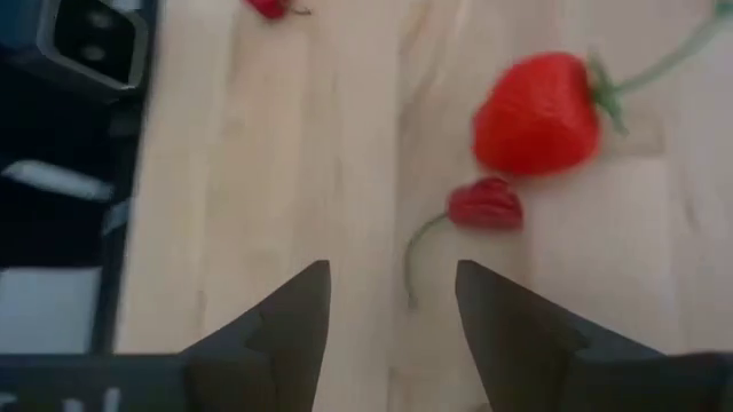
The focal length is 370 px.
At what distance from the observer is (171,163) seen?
202mm

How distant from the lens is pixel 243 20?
7.95 inches

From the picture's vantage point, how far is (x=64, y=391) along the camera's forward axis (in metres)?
0.035

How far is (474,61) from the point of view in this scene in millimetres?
153

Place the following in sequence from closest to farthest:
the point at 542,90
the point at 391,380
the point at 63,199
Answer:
the point at 542,90 → the point at 391,380 → the point at 63,199

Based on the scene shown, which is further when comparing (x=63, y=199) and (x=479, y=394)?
(x=63, y=199)

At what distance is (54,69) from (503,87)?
0.660 ft

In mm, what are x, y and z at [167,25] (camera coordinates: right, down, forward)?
(-119, -111, 223)

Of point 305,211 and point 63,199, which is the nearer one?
point 305,211

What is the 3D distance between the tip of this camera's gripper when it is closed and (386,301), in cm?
4.3

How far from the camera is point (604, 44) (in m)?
0.137

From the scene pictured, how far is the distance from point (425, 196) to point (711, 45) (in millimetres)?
109

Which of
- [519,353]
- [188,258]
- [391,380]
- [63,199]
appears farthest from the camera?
[63,199]

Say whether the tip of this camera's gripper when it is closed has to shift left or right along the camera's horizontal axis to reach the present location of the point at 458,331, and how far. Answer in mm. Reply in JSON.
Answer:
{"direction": "right", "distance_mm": 25}

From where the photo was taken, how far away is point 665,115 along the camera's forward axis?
0.414ft

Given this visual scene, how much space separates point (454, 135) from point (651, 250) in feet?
0.256

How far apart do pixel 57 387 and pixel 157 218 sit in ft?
0.600

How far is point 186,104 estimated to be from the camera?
0.206 meters

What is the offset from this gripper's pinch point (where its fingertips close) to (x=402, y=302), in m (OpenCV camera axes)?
(0.005, 0.018, 0.037)

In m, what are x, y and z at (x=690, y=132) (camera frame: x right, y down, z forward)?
(0.109, -0.026, 0.123)

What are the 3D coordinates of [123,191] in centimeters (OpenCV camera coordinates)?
(-13.7, -1.0, 21.0)

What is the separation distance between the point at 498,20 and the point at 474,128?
53 mm

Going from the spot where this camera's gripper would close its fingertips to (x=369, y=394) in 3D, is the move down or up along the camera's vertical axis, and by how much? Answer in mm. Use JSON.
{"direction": "down", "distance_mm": 54}

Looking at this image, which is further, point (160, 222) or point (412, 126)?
point (160, 222)

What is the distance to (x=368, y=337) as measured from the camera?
14.8 centimetres

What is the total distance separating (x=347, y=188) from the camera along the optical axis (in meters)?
0.163

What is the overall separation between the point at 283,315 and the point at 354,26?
0.151 metres
